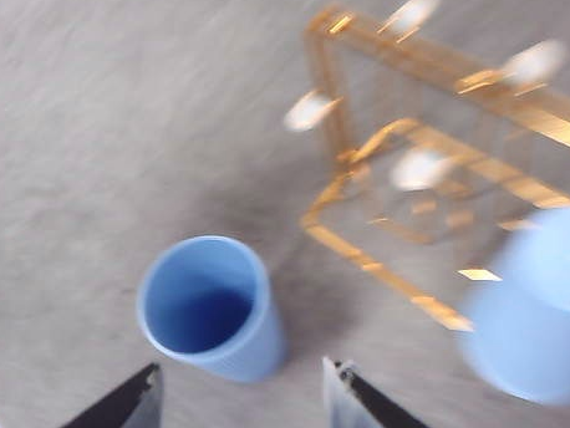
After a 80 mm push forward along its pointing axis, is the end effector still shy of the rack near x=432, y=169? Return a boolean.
True
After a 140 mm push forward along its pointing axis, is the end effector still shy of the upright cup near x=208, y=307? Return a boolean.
True
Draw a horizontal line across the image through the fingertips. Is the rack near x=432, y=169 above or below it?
Above.
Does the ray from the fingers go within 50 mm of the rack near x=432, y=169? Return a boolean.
False
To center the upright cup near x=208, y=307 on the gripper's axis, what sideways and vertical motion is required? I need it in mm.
33 mm to the left, 106 mm down.
